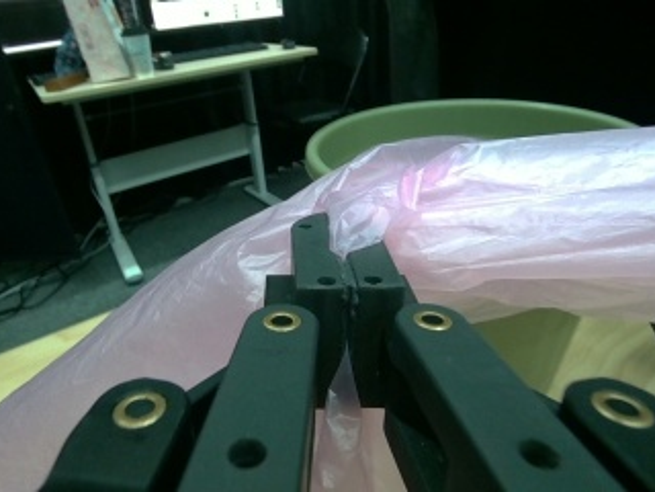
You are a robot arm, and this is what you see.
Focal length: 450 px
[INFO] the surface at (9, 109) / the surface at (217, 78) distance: 0.96 meters
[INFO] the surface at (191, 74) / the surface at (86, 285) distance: 0.91 meters
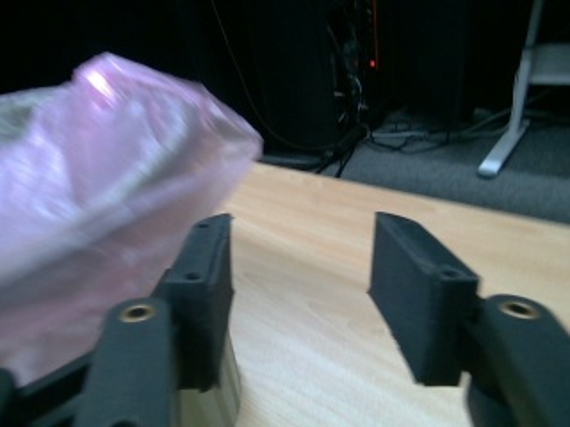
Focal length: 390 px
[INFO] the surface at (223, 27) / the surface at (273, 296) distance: 1.37 meters
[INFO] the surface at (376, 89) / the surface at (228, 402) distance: 2.00 meters
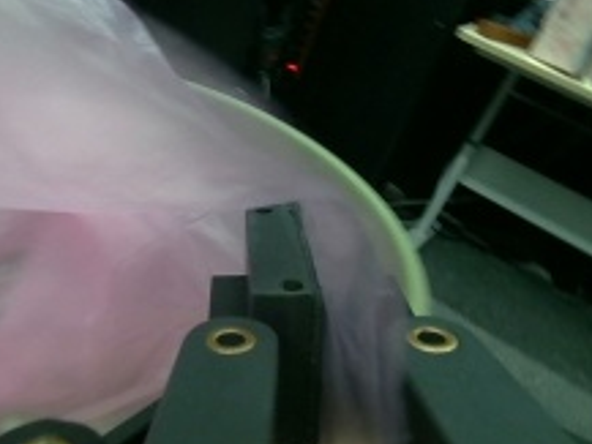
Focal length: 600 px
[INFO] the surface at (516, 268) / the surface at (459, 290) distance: 0.35 meters
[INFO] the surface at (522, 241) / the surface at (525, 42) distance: 0.90 meters
